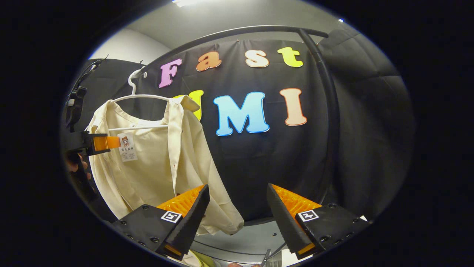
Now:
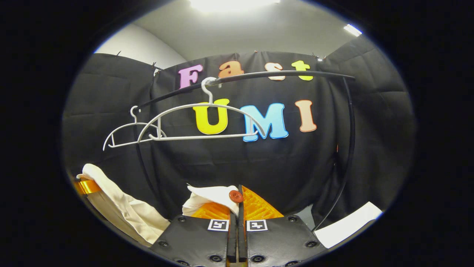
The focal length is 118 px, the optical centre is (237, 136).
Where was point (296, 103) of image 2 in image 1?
[281, 92]
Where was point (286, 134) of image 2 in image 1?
[266, 128]
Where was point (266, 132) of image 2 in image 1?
[242, 125]
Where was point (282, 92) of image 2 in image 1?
[264, 80]
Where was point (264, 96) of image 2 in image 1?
[242, 86]
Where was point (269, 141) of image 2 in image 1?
[247, 136]
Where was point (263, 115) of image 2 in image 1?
[239, 106]
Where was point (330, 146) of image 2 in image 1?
[322, 142]
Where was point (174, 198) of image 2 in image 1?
hidden
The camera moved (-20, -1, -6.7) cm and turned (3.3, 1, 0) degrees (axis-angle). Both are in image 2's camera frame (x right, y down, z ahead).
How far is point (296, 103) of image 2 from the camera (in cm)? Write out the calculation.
Same point in image 1: (281, 92)
Lens distortion: too large to triangulate
Estimated depth ≈ 90.0 cm
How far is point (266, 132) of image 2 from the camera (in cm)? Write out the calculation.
Same point in image 1: (242, 125)
Lens distortion: small
With the camera's turn undone = (242, 125) rotated by (-3.3, -1, 0) degrees = (240, 132)
Shift in x = 240 - 266 = -26 px
Pixels from centre = 240 - 237 = 3 px
Depth = (focal length * move right - pixels from centre * move ahead) / shift = (118 * (-20) - 3 * (-6.7)) / (-26) = (-2360 - (-20.1)) / (-26) = -2339.9 / (-26) = 90.0 cm
